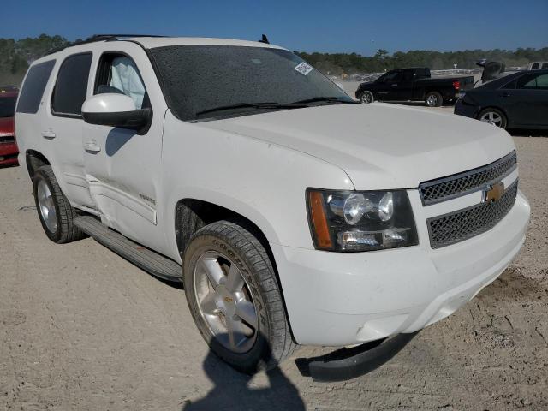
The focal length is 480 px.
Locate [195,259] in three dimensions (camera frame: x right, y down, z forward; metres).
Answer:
(-0.46, 0.32, 2.87)

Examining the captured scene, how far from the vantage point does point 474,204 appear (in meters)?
2.42

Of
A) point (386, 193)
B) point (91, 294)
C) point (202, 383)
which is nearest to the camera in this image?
point (386, 193)

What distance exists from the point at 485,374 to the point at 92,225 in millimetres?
3267

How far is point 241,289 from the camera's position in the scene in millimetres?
2734

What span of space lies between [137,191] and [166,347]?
1047mm

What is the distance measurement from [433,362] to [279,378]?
3.00ft

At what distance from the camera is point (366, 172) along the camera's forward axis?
7.04ft

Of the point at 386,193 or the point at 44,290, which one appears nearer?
the point at 386,193

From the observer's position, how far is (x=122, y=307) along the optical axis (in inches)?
144

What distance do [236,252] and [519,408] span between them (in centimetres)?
164

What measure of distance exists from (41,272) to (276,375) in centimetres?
264

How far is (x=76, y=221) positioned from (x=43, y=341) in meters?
1.48

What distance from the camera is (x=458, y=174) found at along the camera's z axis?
2.37 m

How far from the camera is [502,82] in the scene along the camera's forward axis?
1077 centimetres

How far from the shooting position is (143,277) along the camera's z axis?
4.16 m

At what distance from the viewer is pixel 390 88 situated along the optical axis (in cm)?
2023

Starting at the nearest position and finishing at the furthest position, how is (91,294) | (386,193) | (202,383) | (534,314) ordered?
(386,193) → (202,383) → (534,314) → (91,294)

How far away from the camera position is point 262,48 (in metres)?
4.02

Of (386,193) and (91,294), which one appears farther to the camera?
(91,294)

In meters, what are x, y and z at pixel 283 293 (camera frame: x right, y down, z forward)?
(0.05, 0.42, 2.30)

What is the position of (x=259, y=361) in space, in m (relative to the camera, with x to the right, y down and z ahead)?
(-0.08, 0.85, 2.62)

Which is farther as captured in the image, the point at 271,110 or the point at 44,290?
the point at 44,290
